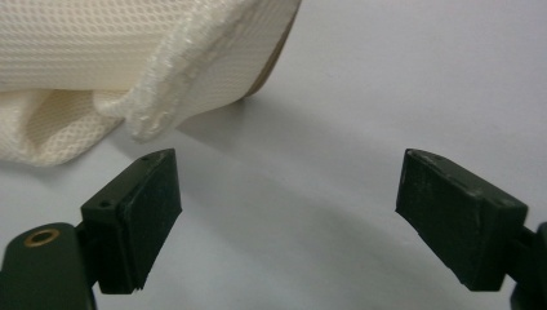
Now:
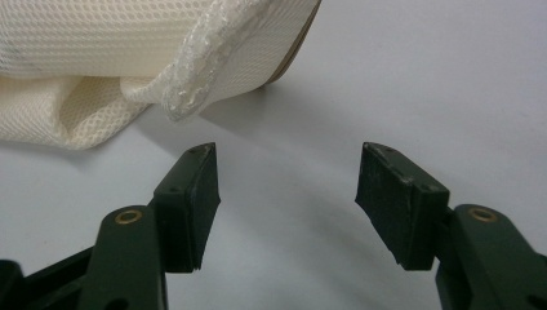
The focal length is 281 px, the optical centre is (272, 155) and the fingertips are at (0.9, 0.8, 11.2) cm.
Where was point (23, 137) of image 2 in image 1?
out of view
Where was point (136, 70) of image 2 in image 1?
[109, 83]
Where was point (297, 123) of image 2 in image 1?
[277, 135]
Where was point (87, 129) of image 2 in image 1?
[56, 145]
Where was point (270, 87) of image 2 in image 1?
[249, 99]
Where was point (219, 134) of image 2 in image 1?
[196, 148]
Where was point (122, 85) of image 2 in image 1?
[95, 99]
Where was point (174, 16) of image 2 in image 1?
[148, 29]
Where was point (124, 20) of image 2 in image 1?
[95, 32]
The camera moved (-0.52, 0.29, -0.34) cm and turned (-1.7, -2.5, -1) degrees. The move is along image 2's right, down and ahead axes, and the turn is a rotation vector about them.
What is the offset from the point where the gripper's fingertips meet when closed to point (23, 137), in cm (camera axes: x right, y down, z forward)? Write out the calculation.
Same point in image 1: out of view, so can't triangulate
Depth by eye ≈ 19.0 cm
Right of the camera ≈ -17.0 cm
Down from the camera ≈ -1.2 cm
Offset = (right, down, depth) − fingertips = (-17.0, -1.2, 19.0) − (0.9, 0.8, 11.2) = (-17.9, -2.0, 7.8) cm
Between the fingers? no
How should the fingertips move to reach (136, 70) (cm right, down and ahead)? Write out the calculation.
Same point in image 1: (109, 83)
Lens distortion: small
Corrected for the turn = (109, 83) rotated by (1.7, 2.5, 1) degrees = (125, 73)
Parallax in x = 125 − 136 = -11 px
Pixels from centre = 125 − 272 = -147 px
Depth = (focal length × move right − pixels from centre × move ahead) / parallax = (281 × (-0.52) − (-147) × (-0.34)) / (-11) = (-146.12 − 49.98) / (-11) = -196.1 / (-11) = 17.8 cm
Right of the camera = (x − centre x) × depth / focal length = (136 − 272) × 17.8 / 281 = -8.6 cm
Down from the camera = (y − centre y) × depth / focal length = (70 − 155) × 17.8 / 281 = -5.4 cm
Offset = (right, down, depth) − fingertips = (-8.6, -5.4, 17.8) − (0.9, 0.8, 11.2) = (-9.5, -6.2, 6.6) cm
Between the fingers? no
